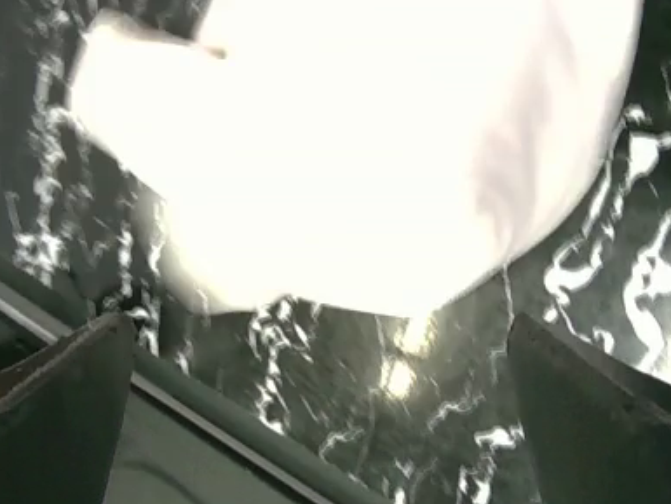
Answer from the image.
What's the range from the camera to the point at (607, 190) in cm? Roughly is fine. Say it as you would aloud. thirty-five centimetres
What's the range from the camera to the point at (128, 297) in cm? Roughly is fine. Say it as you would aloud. fifty-five centimetres
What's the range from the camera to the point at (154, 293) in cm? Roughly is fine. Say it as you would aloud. fifty-three centimetres
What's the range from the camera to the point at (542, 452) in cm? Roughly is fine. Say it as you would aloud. thirteen centimetres
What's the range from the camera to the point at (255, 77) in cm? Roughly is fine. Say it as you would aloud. forty centimetres
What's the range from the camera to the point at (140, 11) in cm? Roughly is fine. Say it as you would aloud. fifty centimetres
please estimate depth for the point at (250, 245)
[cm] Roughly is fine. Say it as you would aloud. forty-one centimetres
